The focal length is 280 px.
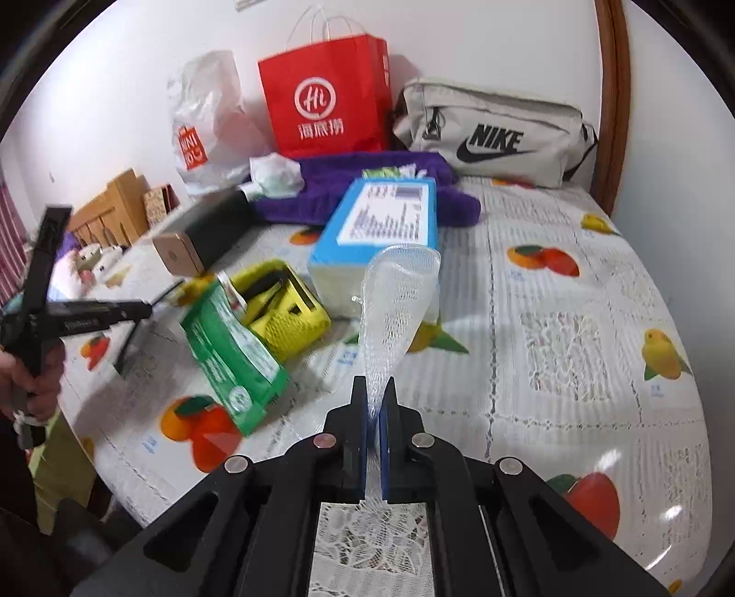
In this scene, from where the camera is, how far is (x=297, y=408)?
0.554ft

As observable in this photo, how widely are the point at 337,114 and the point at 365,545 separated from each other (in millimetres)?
577

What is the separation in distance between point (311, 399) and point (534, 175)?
484mm

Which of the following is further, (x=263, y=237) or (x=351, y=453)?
(x=263, y=237)

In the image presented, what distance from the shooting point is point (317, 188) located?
422 millimetres

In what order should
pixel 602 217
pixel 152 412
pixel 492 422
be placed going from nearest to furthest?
pixel 492 422, pixel 152 412, pixel 602 217

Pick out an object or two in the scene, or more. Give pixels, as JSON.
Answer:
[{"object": "white foam net sleeve", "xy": [398, 299]}]

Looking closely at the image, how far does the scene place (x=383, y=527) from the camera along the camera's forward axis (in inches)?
4.44

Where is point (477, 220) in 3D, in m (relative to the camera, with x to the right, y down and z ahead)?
(0.123, -0.109, 0.307)

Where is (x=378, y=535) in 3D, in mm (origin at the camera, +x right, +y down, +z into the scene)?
(2, 112, 110)

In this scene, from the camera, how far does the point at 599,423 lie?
13.1 centimetres

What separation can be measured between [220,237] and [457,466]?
0.352 meters

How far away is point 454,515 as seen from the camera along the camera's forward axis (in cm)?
4.8

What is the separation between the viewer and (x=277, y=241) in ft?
1.060

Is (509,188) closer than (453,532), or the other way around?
(453,532)

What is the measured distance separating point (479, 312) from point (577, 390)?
99 mm

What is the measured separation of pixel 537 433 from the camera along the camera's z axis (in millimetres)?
137

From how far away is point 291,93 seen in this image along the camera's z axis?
40.2cm
